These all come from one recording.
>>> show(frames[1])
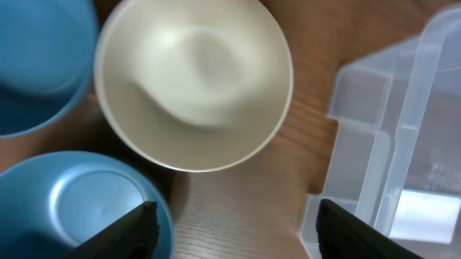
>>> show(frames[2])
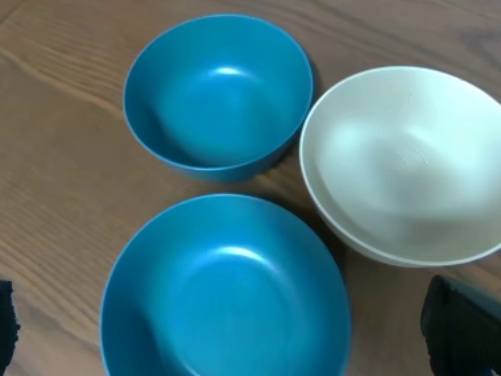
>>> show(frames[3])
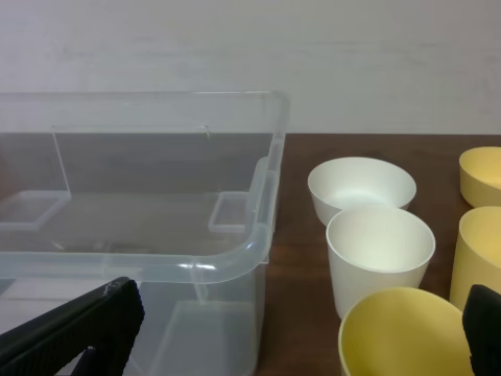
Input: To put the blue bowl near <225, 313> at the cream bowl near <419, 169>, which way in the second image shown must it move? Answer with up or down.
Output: up
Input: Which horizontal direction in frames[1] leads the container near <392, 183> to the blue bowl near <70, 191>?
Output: left
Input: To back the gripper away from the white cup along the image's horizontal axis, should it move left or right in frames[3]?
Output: left
